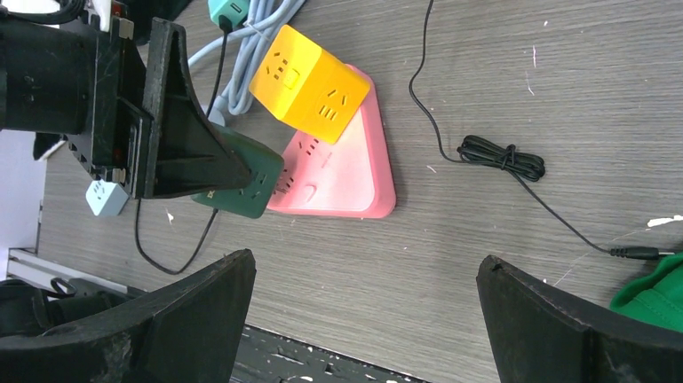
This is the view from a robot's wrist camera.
Query: Is the gripper located left or right of the pink power strip in the camera view?
(A) right
(B) left
Result: A
Query: Which way does the yellow cube at pixel (x=312, y=92) have to go in the picture to reach the pink power strip? Up or down?
(A) down
(B) up
Result: A
Query: As pictured, is the yellow cube at pixel (x=312, y=92) to the right or the left of the gripper fingers?
(A) right
(B) left
Result: B
Query: Does forward motion of 8.6 cm put the gripper's fingertips on the near side of the point level with the yellow cube at pixel (x=312, y=92)?
(A) Yes
(B) No
Result: A
